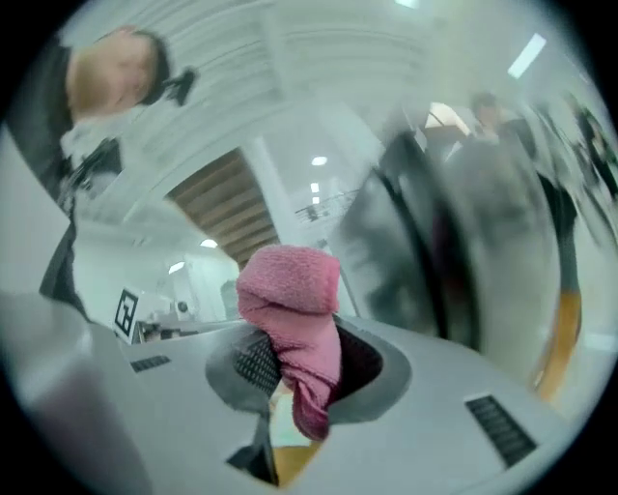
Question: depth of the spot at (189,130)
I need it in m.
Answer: Roughly 1.084 m.

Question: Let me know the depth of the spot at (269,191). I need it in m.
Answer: About 1.265 m.

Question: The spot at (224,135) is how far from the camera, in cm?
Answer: 116.0 cm or so.

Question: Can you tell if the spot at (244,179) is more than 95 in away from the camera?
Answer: no

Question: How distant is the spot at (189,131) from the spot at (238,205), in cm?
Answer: My estimate is 120.9 cm.

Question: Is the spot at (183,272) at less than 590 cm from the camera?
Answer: yes

